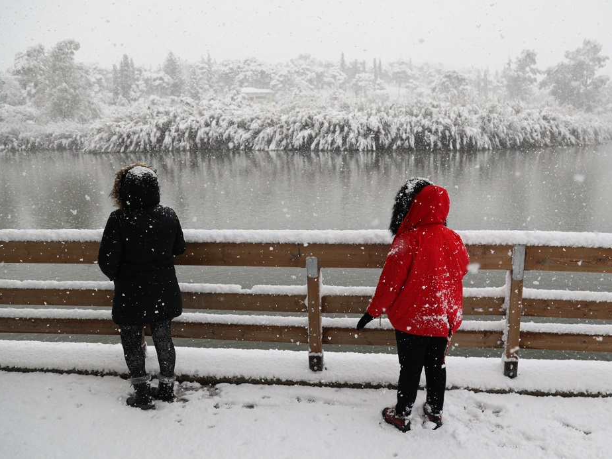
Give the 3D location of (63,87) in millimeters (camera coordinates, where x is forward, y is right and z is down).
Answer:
(40330, -23401, -13669)

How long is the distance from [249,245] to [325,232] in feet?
1.69

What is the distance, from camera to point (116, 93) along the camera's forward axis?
69107 millimetres

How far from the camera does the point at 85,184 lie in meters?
17.7

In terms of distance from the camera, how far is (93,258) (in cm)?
286

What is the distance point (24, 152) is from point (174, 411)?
117 ft

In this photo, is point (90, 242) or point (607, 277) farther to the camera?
point (607, 277)

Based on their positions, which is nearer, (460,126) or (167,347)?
(167,347)

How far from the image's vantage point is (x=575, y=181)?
1570cm

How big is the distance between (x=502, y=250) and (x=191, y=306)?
2.10 m

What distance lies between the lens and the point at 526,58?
57959 millimetres

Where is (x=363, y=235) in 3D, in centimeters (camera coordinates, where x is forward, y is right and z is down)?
(263, 36, 4)

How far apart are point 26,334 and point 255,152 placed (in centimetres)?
2016

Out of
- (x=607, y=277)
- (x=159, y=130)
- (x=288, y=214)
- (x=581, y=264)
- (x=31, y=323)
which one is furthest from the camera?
(x=159, y=130)

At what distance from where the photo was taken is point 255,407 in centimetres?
267

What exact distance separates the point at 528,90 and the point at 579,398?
2712 inches

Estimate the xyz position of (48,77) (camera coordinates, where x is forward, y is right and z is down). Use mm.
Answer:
(42276, -26067, -15331)

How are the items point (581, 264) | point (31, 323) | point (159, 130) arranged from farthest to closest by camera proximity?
point (159, 130), point (31, 323), point (581, 264)

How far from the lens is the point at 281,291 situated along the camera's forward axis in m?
2.90

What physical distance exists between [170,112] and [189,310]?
931 inches

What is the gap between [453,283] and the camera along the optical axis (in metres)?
2.18

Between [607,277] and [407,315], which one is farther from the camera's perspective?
[607,277]

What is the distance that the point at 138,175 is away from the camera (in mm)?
2411
